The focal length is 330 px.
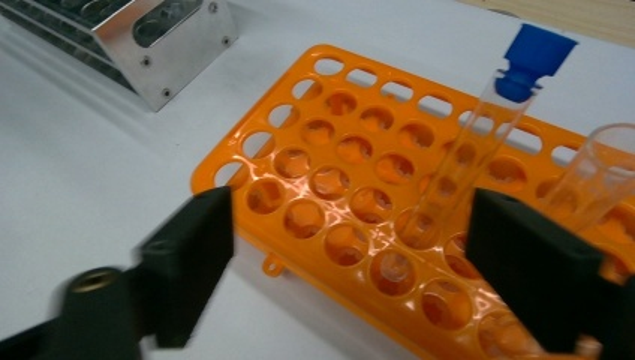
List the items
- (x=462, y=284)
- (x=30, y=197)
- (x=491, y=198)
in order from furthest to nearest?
(x=30, y=197)
(x=462, y=284)
(x=491, y=198)

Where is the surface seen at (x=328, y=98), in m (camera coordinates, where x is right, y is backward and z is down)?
(0.007, -0.182, -0.046)

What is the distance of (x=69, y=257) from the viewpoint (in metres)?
0.20

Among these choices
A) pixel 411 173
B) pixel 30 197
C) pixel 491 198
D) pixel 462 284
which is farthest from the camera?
pixel 30 197

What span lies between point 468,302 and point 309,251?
0.214ft

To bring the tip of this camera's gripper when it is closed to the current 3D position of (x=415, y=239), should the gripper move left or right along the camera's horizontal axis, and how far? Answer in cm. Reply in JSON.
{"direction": "right", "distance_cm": 3.3}

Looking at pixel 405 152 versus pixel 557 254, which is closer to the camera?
pixel 557 254

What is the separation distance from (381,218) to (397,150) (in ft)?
0.12

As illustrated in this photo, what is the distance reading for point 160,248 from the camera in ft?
0.20

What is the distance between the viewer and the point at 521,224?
0.237 ft

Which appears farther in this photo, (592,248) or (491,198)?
(491,198)

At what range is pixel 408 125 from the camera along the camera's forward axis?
16.8 cm

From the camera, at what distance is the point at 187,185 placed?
222 mm

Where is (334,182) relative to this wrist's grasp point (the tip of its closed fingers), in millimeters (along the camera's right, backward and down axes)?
(0, -45, -8)

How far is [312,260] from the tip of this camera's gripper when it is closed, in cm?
3.8

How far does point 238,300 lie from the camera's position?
18.1cm

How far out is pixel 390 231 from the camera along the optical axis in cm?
14.0

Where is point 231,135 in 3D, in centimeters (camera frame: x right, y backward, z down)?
(-4.6, -17.5, -2.4)

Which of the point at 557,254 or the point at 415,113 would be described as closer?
the point at 557,254

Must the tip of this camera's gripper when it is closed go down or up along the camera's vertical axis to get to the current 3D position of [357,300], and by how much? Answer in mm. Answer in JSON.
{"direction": "down", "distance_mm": 40}

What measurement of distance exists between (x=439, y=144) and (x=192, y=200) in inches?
4.74

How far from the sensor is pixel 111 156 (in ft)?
0.79

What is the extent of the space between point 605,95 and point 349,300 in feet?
0.75

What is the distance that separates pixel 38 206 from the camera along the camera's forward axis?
0.23 m

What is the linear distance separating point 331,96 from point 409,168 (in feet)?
0.20

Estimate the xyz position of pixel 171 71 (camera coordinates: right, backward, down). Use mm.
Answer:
(-113, -252, -86)

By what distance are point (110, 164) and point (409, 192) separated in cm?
21.5
